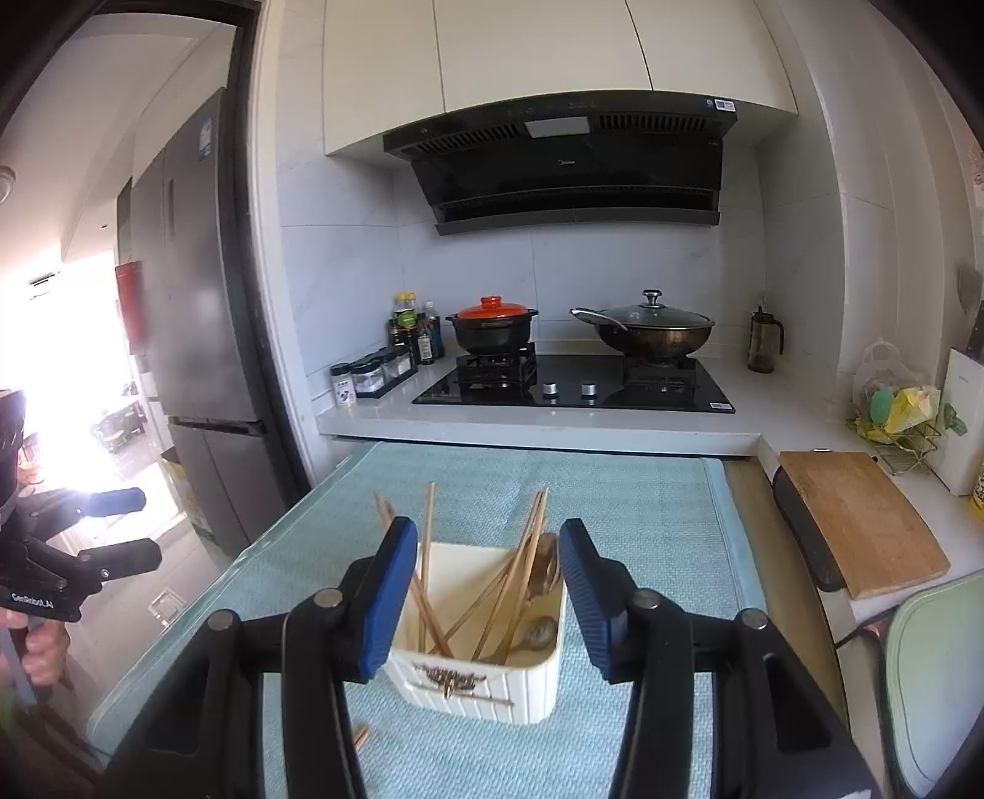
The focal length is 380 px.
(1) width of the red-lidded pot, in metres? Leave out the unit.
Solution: 0.216
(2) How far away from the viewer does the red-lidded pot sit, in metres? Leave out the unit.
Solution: 0.933
